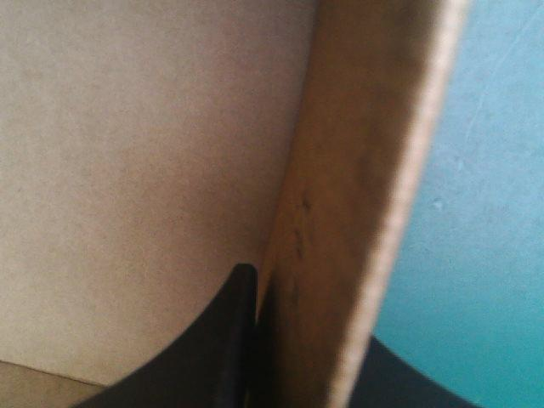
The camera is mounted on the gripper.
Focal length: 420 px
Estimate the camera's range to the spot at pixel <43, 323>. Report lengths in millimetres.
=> 171 millimetres or so.
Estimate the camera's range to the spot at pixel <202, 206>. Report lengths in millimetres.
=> 153 millimetres or so.
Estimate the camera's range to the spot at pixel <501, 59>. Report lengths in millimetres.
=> 143 millimetres or so.
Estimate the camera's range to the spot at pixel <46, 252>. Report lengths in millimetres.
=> 162 millimetres or so.
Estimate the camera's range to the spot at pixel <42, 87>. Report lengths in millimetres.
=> 144 millimetres or so.
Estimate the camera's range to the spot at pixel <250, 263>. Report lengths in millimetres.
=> 157 millimetres or so.
